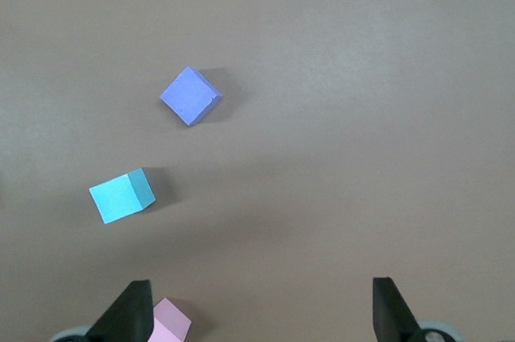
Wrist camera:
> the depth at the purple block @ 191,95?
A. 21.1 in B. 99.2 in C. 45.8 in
A.
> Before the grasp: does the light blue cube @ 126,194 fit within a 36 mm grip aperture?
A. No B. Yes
A.
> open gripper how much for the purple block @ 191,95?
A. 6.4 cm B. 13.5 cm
A.
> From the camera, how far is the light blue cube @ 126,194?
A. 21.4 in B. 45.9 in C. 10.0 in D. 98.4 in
A.
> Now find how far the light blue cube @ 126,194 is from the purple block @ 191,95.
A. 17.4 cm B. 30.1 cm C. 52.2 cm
A.
